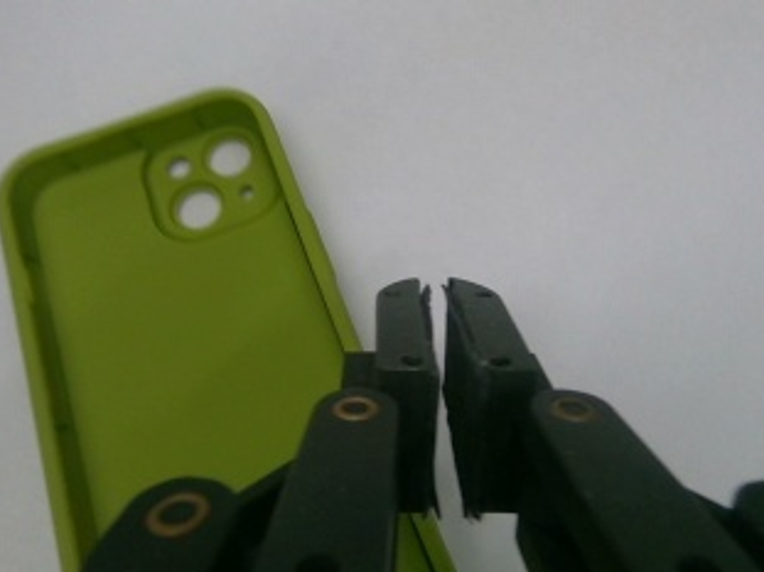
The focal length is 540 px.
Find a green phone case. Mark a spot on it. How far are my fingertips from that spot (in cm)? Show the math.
Where the fingertips would meet: at (424, 329), depth ≈ 11.4 cm
Green phone case: at (187, 337), depth ≈ 13.8 cm
Forward = object depth − fingertip depth = 13.8 − 11.4 = 2.4 cm
Right of the fingertips ≈ -5.9 cm
Down from the fingertips ≈ 0.4 cm
Total distance = √(forward² + right² + down²) = √(2.4² + (-5.9)² + 0.4²) = 6.4 cm
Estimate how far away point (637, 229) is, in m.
0.147
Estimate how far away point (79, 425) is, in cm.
13.1
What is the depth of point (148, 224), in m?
0.149
